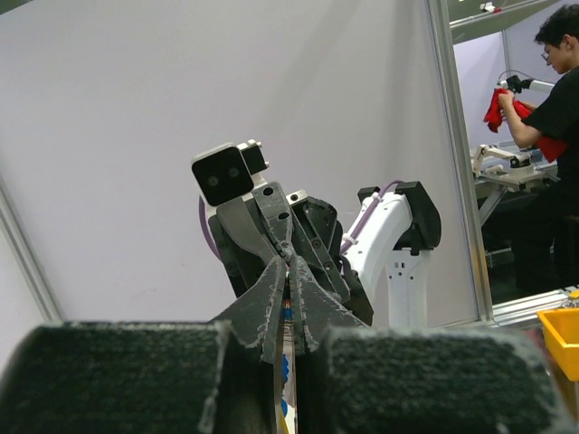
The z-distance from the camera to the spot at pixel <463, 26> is 242.7 cm.
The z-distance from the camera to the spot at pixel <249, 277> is 23.7 cm.
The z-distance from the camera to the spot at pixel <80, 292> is 85.6 cm.
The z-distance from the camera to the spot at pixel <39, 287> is 84.3 cm.
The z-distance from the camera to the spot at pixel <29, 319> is 81.5 cm.
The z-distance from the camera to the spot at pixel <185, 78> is 73.2 cm.
